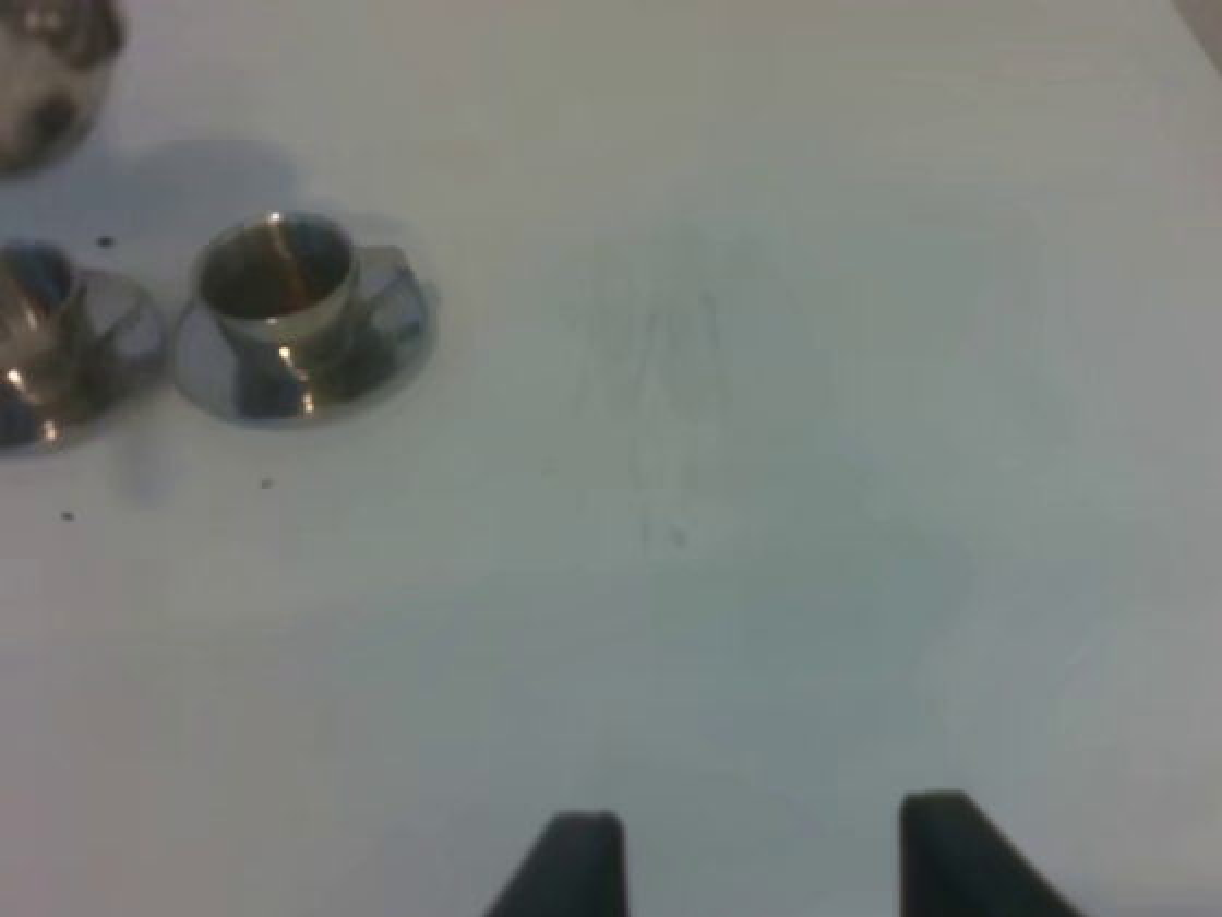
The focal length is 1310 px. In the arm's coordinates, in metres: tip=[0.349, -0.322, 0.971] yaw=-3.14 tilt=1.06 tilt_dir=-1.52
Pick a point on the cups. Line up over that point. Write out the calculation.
Cups: pixel (280, 271)
Going straight down, the gripper lands: below the image
Error right in the image ≈ -0.172 m
Error up in the image ≈ 0.327 m
Image right, in the arm's axes = (cos(yaw), sin(yaw)) = (cos(-3.14), sin(-3.14)) = (-1.000, -0.002)
Image up, in the arm's axes = (-sin(yaw), cos(yaw)) = (0.002, -1.000)
Move = error right × image right + error up × image up = -0.172 × (-1.000, -0.002) + 0.327 × (0.002, -1.000) = (0.173, -0.327) m
Goal = tip + move = (0.349, -0.322) + (0.173, -0.327) = (0.522, -0.649) m
Length of the move = √(0.173² + (-0.327)²) = 0.370 m
Lined up before the move (within 0.02 m)? 0.370 ≥ 0.02, so no
